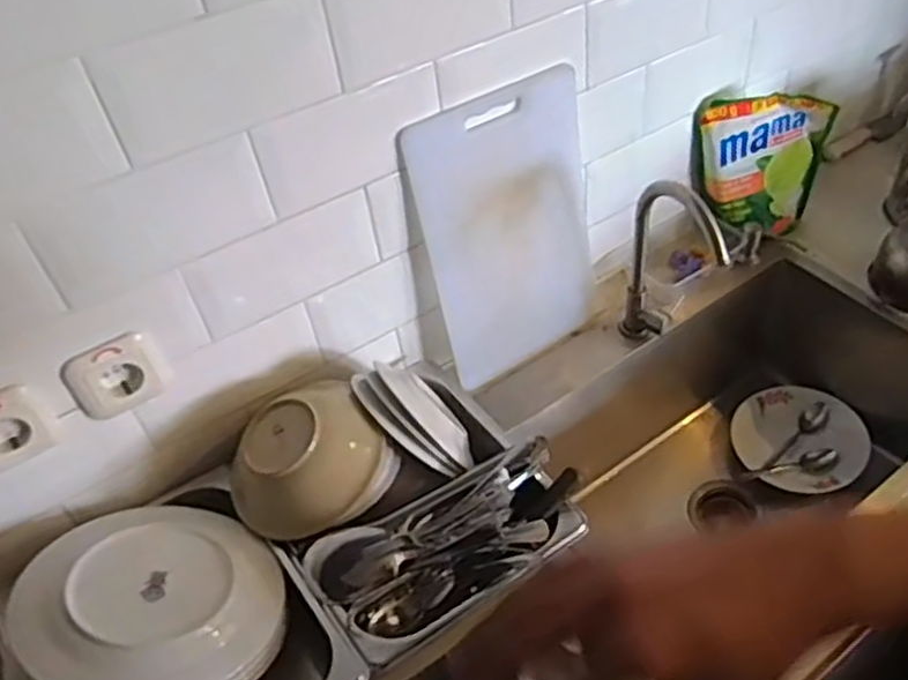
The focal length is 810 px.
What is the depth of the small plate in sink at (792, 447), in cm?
124.5
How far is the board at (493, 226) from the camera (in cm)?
99.1
